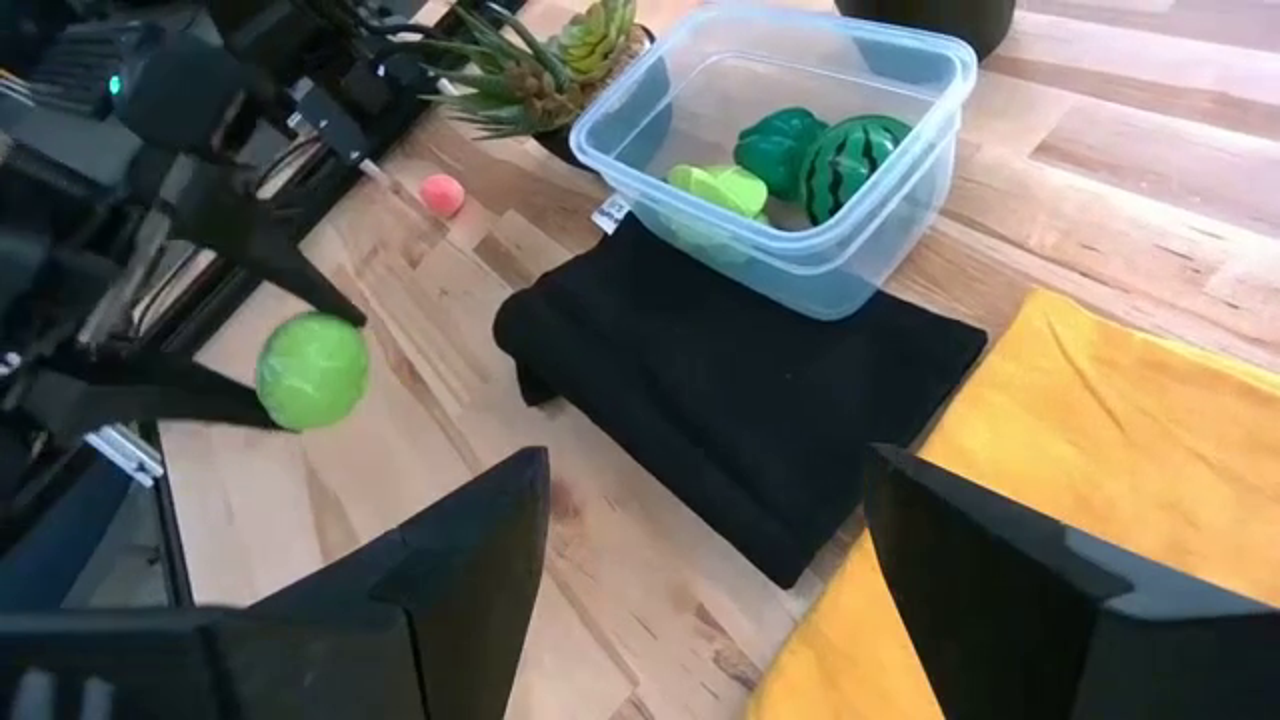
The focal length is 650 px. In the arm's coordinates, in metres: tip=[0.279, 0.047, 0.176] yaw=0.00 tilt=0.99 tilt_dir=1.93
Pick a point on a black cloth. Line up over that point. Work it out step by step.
Black cloth: pixel (745, 393)
Going straight down, the gripper lands at: (912, 626)
Error right in the picture ≈ -0.055 m
Error up in the picture ≈ 0.110 m
Picture right, in the arm's axes = (cos(yaw), sin(yaw)) = (cos(0.00), sin(0.00)) = (1.000, 0.000)
Picture up, in the arm's axes = (-sin(yaw), cos(yaw)) = (0.000, 1.000)
Move = error right * picture right + error up * picture up = -0.055 * (1.000, 0.000) + 0.110 * (0.000, 1.000) = (-0.055, 0.110) m
New position = tip + move = (0.279, 0.047) + (-0.055, 0.110) = (0.224, 0.157) m
Distance to move = sqrt((-0.055)^2 + 0.110^2) = 0.123 m
Lined up before the move (within 0.02 m)? 0.123 >= 0.02, so no
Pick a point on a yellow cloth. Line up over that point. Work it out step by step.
Yellow cloth: pixel (1109, 423)
Going straight down, the gripper lands at: (912, 626)
Error right in the picture ≈ 0.086 m
Error up in the picture ≈ 0.065 m
Picture right, in the arm's axes = (cos(yaw), sin(yaw)) = (cos(0.00), sin(0.00)) = (1.000, 0.000)
Picture up, in the arm's axes = (-sin(yaw), cos(yaw)) = (0.000, 1.000)
Move = error right * picture right + error up * picture up = 0.086 * (1.000, 0.000) + 0.065 * (0.000, 1.000) = (0.086, 0.065) m
New position = tip + move = (0.279, 0.047) + (0.086, 0.065) = (0.365, 0.112) m
Distance to move = sqrt(0.086^2 + 0.065^2) = 0.108 m
Lined up before the move (within 0.02 m)? 0.108 >= 0.02, so no
